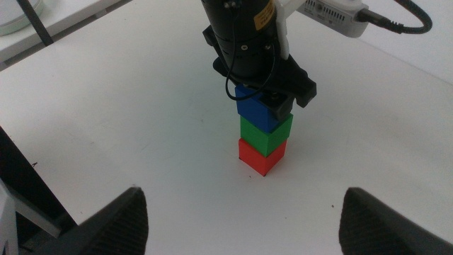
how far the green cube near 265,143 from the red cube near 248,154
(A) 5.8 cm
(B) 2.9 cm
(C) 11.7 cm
(A)

